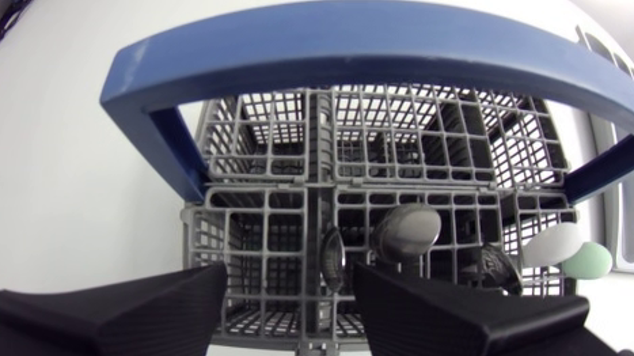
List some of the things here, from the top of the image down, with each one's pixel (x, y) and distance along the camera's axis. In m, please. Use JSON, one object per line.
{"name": "metal spoon", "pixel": [409, 231], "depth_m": 0.113}
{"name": "metal spoon", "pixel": [493, 267], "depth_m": 0.118}

